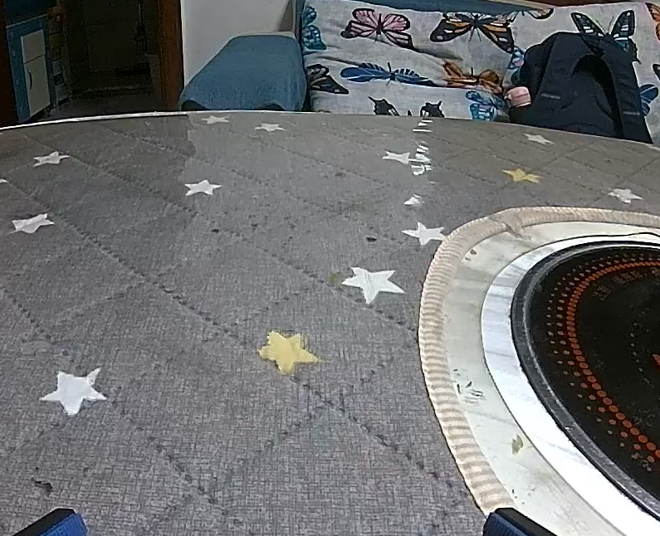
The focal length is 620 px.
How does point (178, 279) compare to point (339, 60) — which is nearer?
point (178, 279)

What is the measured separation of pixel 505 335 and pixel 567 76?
1.281 metres

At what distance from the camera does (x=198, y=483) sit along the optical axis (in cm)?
15.4

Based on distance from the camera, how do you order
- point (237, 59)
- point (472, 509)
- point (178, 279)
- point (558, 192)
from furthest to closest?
point (237, 59) → point (558, 192) → point (178, 279) → point (472, 509)

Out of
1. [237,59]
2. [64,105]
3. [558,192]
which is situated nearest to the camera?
[558,192]

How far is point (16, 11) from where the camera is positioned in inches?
99.69

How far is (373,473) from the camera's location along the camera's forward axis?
6.35 inches

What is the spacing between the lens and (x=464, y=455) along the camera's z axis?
0.169 meters

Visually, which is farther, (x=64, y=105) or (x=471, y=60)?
(x=64, y=105)

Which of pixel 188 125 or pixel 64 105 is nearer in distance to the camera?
pixel 188 125

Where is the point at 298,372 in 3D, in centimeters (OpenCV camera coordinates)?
(-1.0, 3.4, 19.9)

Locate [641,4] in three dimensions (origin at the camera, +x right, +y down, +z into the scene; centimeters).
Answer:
(91.4, -80.7, 155.3)

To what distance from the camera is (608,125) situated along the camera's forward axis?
1.340 metres

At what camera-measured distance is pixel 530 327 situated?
0.769ft

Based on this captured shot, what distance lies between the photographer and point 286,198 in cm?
32.5

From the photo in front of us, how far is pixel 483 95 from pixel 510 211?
1330 millimetres

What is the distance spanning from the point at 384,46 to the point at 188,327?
1.486 meters

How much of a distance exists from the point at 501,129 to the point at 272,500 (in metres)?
0.392

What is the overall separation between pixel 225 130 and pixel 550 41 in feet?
3.762

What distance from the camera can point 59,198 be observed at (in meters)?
0.327

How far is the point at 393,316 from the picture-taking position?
0.230 m

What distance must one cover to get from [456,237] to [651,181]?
8.04 inches

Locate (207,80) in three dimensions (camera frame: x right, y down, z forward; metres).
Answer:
(-0.227, -0.364, 1.139)
